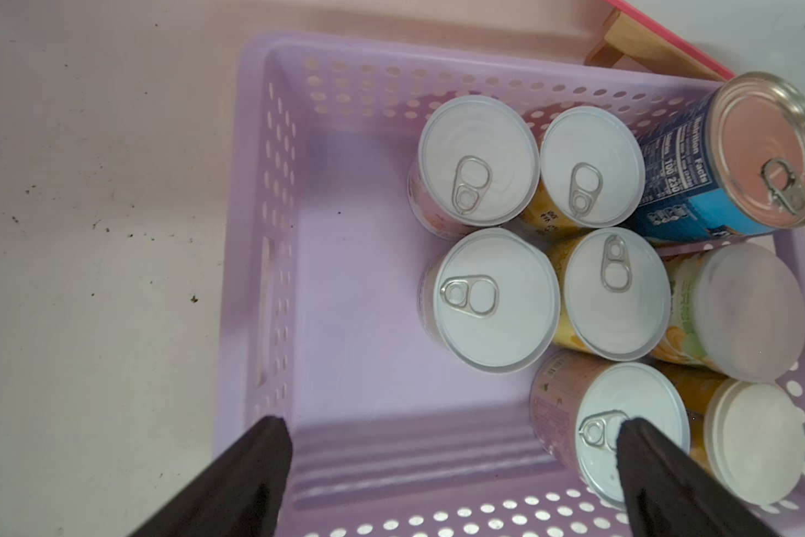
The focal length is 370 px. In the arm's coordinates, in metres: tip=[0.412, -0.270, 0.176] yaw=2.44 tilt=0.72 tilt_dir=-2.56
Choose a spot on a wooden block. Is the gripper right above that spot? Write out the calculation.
Wooden block: at (642, 44)
Where the gripper would land: (395, 364)
Error right in the image ≈ 0.168 m
Error up in the image ≈ 0.212 m
Image right, in the arm's axes = (cos(yaw), sin(yaw)) = (cos(2.44), sin(2.44)) = (-0.764, 0.645)
Image up, in the arm's axes = (-sin(yaw), cos(yaw)) = (-0.645, -0.764)
Move = error right × image right + error up × image up = 0.168 × (-0.764, 0.645) + 0.212 × (-0.645, -0.764) = (-0.265, -0.054) m
Goal = tip + move = (0.412, -0.270) + (-0.265, -0.054) = (0.147, -0.324) m
Distance to move = √((-0.265)² + (-0.054)²) = 0.270 m
Lined up (within 0.02 m)? 0.270 ≥ 0.02, so no
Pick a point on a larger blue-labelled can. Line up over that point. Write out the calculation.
Larger blue-labelled can: at (733, 163)
Where the gripper would land: (395, 364)
Error right in the image ≈ 0.166 m
Error up in the image ≈ 0.104 m
Image right, in the arm's axes = (cos(yaw), sin(yaw)) = (cos(2.44), sin(2.44)) = (-0.764, 0.645)
Image up, in the arm's axes = (-sin(yaw), cos(yaw)) = (-0.645, -0.764)
Move = error right × image right + error up × image up = 0.166 × (-0.764, 0.645) + 0.104 × (-0.645, -0.764) = (-0.194, 0.028) m
Goal = tip + move = (0.412, -0.270) + (-0.194, 0.028) = (0.218, -0.242) m
Distance to move = √((-0.194)² + 0.028²) = 0.196 m
Already lined up (within 0.02 m)? 0.196 ≥ 0.02, so no
